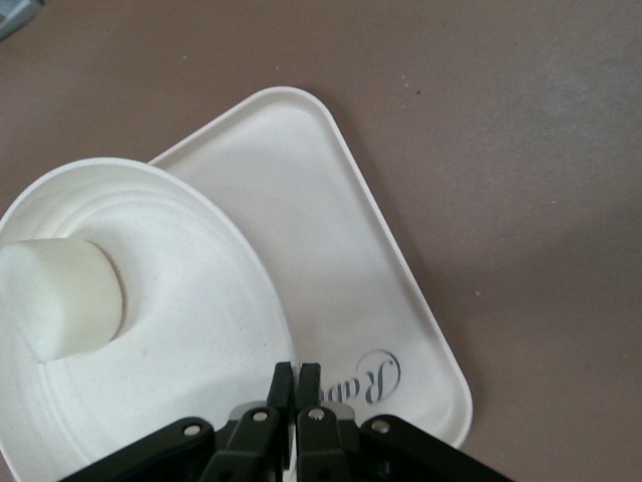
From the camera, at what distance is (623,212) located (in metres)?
0.186

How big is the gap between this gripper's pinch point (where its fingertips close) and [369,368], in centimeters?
6.3

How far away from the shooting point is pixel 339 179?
21.5cm

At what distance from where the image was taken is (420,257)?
209mm

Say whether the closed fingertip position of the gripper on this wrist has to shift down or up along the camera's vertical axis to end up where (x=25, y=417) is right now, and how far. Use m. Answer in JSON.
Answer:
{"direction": "down", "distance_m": 0.021}

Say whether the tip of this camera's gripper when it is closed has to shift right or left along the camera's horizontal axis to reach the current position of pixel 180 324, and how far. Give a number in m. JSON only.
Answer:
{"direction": "left", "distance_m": 0.053}

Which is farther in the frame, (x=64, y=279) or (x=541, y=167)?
(x=541, y=167)

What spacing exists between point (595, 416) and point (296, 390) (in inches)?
6.23

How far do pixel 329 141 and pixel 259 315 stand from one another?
106 mm

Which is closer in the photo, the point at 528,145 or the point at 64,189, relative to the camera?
the point at 64,189

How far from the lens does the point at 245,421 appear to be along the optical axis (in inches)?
4.49

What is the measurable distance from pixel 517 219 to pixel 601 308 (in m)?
0.059

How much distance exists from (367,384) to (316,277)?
6.5cm

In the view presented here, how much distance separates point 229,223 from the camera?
5.94 inches

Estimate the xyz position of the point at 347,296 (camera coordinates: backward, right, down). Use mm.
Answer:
(-216, 13, 30)

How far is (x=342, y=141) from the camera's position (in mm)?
207

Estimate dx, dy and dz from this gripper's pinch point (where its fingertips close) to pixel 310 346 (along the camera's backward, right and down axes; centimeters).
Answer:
(-5.7, 0.3, 0.0)

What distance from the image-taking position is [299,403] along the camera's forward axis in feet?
0.416

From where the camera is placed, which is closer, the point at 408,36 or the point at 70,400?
the point at 70,400

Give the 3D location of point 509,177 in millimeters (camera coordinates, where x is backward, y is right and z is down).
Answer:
(-197, 95, -33)

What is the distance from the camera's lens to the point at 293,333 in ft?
0.730

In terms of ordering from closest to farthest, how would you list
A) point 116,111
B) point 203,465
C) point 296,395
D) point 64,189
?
point 203,465 → point 296,395 → point 64,189 → point 116,111

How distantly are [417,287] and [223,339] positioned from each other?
10.1cm

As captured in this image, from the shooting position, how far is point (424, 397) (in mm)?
207

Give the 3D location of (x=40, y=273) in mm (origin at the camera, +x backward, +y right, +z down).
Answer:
(-159, -117, 13)

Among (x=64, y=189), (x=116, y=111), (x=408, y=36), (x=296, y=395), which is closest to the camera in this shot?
(x=296, y=395)

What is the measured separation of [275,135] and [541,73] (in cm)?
14.1
